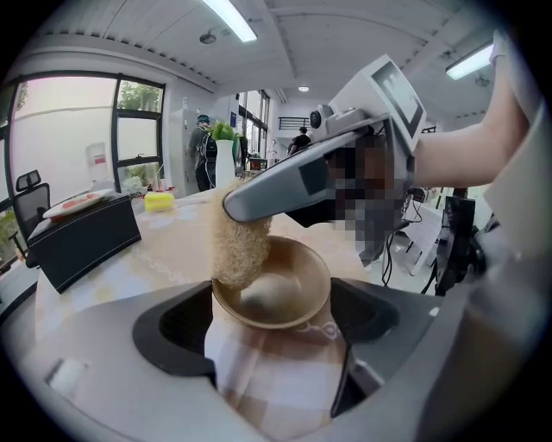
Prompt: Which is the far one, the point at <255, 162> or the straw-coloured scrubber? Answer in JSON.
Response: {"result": "point at <255, 162>"}

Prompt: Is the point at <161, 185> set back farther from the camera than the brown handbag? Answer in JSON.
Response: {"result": null}

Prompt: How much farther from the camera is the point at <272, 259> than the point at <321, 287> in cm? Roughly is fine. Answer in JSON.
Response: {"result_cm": 9}

